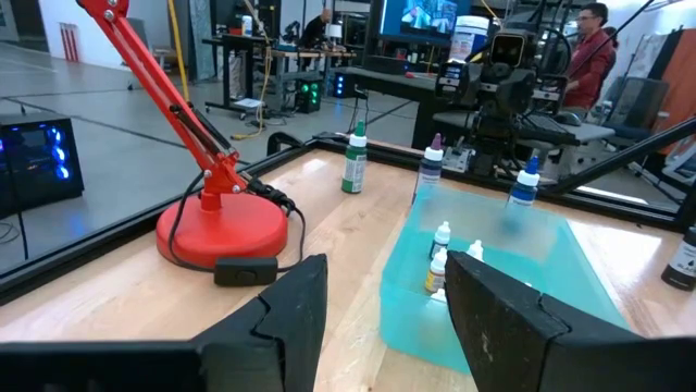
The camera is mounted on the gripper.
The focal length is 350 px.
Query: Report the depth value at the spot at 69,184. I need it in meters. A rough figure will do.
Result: roughly 2.1 metres
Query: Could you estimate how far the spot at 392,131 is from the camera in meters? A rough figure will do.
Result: roughly 3.4 metres
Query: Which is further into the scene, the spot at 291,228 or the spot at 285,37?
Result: the spot at 285,37
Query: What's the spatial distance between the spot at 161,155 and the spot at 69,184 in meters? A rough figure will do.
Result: roughly 0.8 metres
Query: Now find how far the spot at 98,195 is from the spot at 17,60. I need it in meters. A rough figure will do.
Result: roughly 3.7 metres
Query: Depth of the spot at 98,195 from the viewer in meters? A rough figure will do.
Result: roughly 2.1 metres
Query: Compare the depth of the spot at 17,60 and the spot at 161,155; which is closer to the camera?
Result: the spot at 161,155
